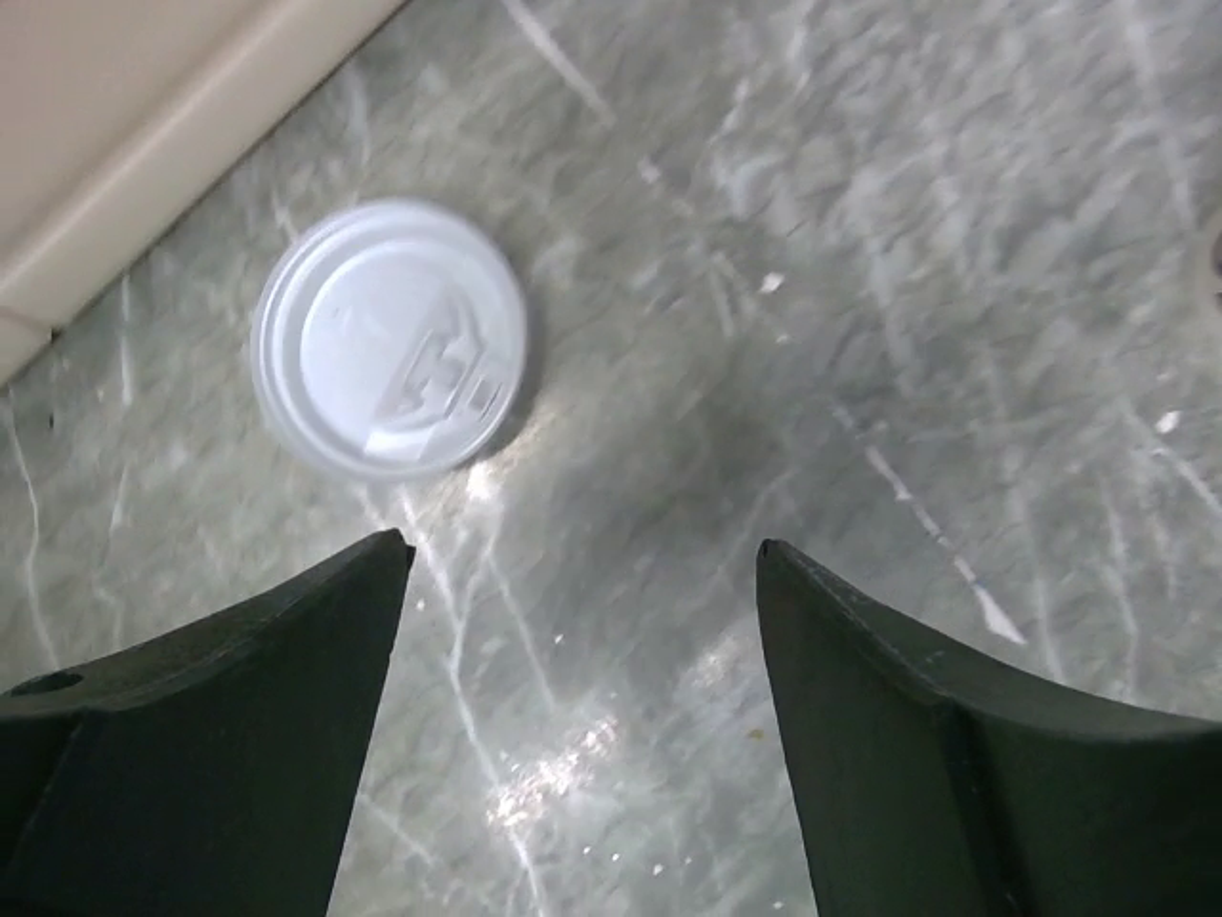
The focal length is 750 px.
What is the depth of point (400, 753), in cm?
26.6
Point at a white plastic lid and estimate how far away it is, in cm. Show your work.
Position in the image: (388, 335)
Opposite edges: (388, 201), (388, 480)
Size in the image = 480 - 201 = 279 px
True size: about 9.6 cm
Distance from the camera = focal length * true size / size in the image = 750 * 9.6 / 279 = 25.8 cm
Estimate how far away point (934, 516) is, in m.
0.256
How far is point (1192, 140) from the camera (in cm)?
24.7
